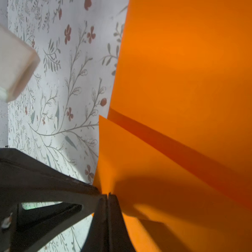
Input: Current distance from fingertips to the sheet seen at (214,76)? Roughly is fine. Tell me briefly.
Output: About 0.09 m.
